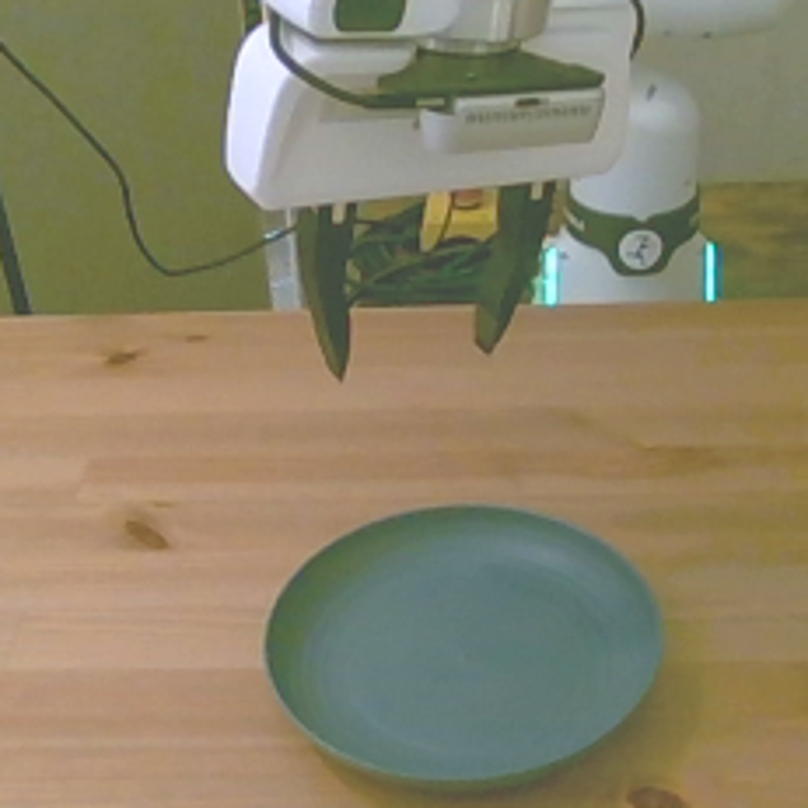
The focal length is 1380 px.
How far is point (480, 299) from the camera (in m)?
0.711
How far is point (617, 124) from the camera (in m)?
0.669
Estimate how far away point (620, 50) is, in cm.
64.9
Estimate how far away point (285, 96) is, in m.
0.573
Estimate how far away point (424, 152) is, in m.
0.626
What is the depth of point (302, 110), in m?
0.587
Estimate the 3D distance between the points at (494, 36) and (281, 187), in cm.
11.2
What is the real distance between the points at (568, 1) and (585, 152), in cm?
7.2
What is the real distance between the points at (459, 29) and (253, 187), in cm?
11.1
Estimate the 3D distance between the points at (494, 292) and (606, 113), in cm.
10.4
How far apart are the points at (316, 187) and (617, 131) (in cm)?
15.9
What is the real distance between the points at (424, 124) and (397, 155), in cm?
1.9
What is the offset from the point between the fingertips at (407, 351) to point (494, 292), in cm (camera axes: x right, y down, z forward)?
4.4, -3.0, -0.7
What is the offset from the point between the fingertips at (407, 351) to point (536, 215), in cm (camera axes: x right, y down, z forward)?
6.5, -6.7, -2.0
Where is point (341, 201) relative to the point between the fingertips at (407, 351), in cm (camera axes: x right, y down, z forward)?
-2.9, -6.5, -7.7
